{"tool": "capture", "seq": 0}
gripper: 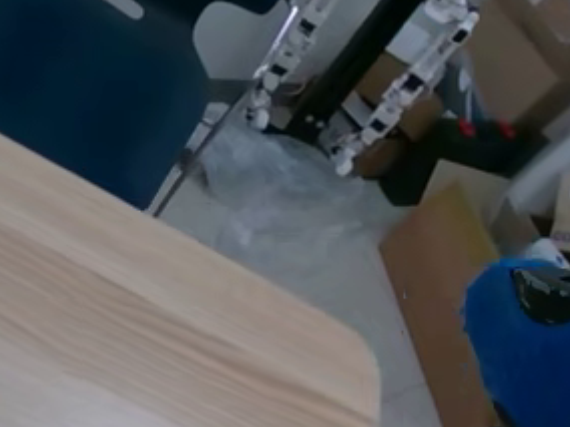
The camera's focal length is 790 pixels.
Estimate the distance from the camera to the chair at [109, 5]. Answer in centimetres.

about 130 centimetres

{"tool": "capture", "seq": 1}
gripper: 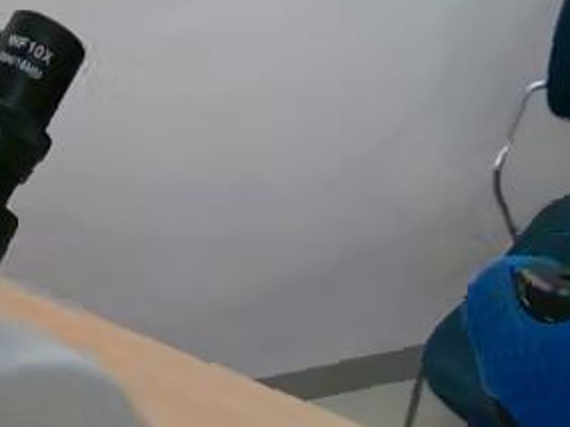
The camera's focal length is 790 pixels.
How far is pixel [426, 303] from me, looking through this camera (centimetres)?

about 153 centimetres

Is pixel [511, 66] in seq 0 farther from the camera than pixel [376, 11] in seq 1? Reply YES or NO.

YES

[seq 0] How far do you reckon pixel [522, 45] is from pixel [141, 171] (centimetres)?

about 136 centimetres

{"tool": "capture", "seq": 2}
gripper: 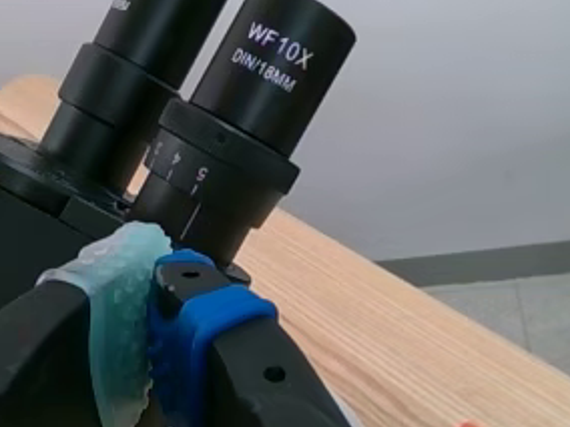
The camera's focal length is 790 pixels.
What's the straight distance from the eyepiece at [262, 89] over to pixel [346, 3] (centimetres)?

about 99 centimetres

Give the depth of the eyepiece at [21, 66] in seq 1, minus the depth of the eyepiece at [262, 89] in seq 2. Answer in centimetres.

7 centimetres

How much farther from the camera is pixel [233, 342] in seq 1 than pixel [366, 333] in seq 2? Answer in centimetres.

93 centimetres

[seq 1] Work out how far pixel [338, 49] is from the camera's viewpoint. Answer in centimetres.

about 120 centimetres

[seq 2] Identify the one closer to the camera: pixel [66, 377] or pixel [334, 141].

pixel [66, 377]

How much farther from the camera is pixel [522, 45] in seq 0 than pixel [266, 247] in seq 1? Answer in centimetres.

72 centimetres

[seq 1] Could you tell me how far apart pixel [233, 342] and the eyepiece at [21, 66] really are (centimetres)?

about 128 centimetres

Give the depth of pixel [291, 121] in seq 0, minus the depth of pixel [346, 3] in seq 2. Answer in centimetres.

83 centimetres

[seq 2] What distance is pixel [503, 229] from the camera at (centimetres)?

about 145 centimetres

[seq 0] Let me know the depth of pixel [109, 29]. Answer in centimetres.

about 125 centimetres

